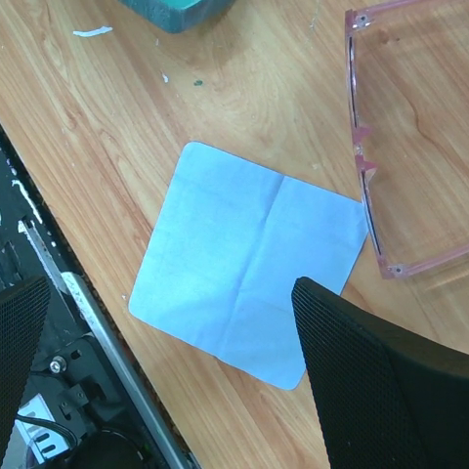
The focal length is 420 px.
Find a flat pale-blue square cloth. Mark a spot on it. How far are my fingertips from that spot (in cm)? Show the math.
Where the fingertips would meet: at (168, 287), depth ≈ 14.9 cm
Flat pale-blue square cloth: at (244, 275), depth ≈ 29.0 cm
Forward = object depth - fingertip depth = 29.0 - 14.9 = 14.1 cm
Right of the fingertips ≈ 4.7 cm
Down from the fingertips ≈ 1.0 cm
Total distance = sqrt(forward^2 + right^2 + down^2) = sqrt(14.1^2 + 4.7^2 + 1.0^2) = 14.9 cm
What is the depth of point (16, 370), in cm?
12.4
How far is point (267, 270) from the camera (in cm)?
28.5
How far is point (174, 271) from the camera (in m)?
0.308
